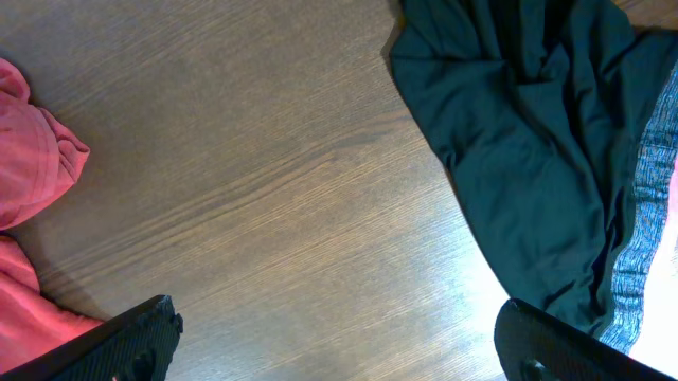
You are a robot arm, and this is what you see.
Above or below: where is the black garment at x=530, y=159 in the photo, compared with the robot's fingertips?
Above
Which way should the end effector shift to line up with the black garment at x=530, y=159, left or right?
Right
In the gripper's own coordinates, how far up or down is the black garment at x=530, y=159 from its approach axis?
4.1 cm down
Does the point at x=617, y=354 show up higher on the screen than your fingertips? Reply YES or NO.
NO
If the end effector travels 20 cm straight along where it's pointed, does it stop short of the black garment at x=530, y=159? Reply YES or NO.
YES
